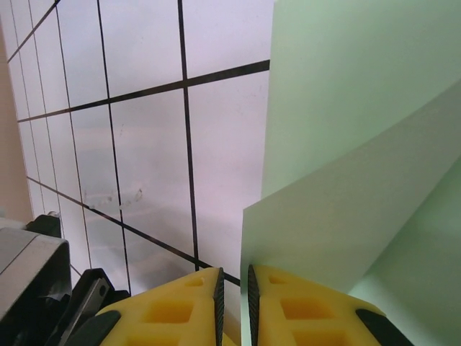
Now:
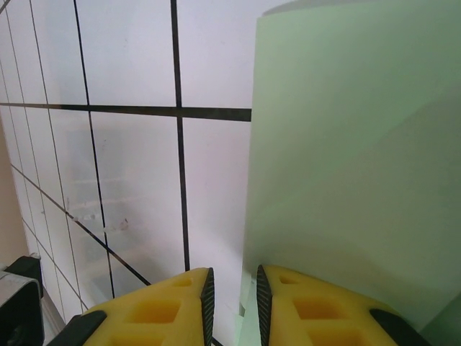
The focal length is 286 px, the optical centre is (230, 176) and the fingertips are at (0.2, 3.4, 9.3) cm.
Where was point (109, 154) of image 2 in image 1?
[125, 137]
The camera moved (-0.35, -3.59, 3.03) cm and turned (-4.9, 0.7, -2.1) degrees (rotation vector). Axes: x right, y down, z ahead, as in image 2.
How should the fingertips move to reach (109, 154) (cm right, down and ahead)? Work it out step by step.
Same point in image 1: (125, 137)
Lens distortion: small
With the camera's turn undone = (125, 137) rotated by (4.9, -0.7, 2.1) degrees = (121, 107)
Parallax in y = 107 - 154 = -47 px
Pixels from centre = 107 - 176 = -69 px
Depth = (focal length * move down - pixels from centre * move ahead) / parallax = (286 * (-3.59) - (-69) * 3.03) / (-47) = (-1026.74 - (-209.07)) / (-47) = -817.67 / (-47) = 17.4 cm
Right of the camera = (x - centre x) * depth / focal length = (109 - 230) * 17.4 / 286 = -7.4 cm
Down from the camera = (y - centre y) * depth / focal length = (154 - 176) * 17.4 / 286 = -1.3 cm
Offset = (right, down, depth) - fingertips = (-7.4, -1.3, 17.4) - (0.2, 3.4, 9.3) = (-7.6, -4.7, 8.1) cm
Is that point where the fingertips would close? no
